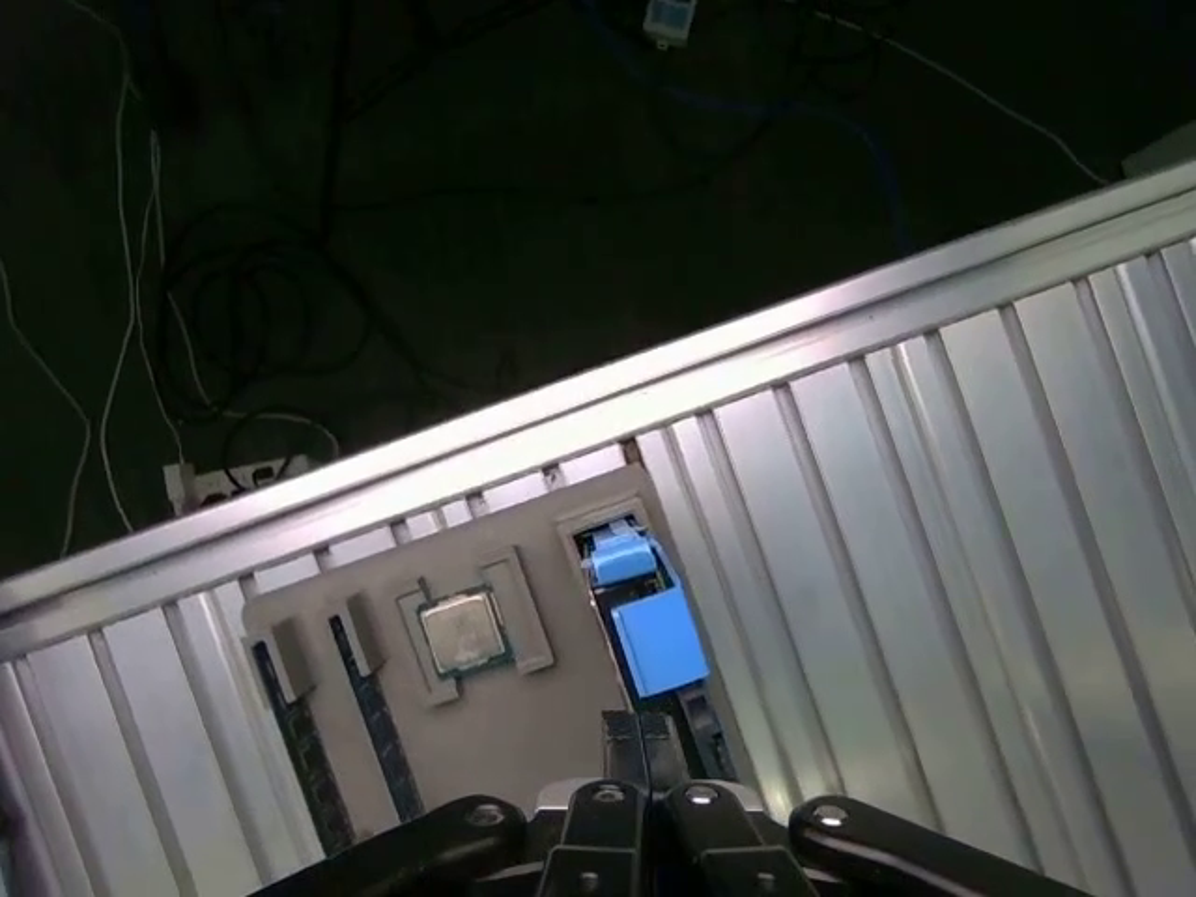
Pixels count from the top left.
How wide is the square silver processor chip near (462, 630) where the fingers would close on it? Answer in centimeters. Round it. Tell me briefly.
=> The square silver processor chip near (462, 630) is roughly 3 cm across.
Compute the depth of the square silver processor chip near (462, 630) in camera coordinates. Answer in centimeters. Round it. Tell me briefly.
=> Measured from the camera, the square silver processor chip near (462, 630) is 34 cm away.
